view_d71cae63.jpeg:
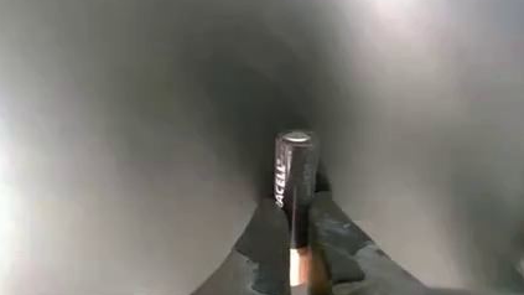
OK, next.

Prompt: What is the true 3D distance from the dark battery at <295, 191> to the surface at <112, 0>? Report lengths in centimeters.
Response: 7.1 centimeters

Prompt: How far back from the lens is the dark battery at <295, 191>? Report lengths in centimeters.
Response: 11.0 centimeters

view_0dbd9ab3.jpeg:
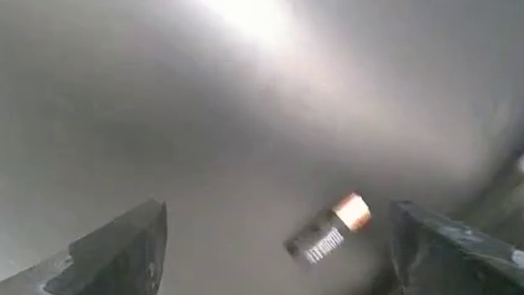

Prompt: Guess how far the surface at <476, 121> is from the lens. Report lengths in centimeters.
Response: 20.9 centimeters

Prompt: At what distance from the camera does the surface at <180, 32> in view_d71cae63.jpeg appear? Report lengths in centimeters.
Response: 10.9 centimeters

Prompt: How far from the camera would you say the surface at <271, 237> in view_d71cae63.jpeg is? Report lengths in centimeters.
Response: 8.3 centimeters

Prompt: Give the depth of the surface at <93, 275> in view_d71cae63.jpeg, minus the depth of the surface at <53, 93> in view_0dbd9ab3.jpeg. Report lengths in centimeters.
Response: -4.1 centimeters

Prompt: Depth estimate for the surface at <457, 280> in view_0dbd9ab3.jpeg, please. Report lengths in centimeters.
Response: 8.0 centimeters

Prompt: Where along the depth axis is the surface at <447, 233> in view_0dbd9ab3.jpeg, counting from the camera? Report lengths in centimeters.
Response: 8.5 centimeters

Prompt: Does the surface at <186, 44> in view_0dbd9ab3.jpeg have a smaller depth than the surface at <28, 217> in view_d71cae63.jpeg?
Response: No

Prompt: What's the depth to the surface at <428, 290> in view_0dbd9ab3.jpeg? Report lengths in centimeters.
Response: 9.0 centimeters

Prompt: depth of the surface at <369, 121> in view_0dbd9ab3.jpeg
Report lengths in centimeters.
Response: 20.2 centimeters

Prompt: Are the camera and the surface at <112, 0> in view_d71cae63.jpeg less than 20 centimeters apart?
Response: Yes

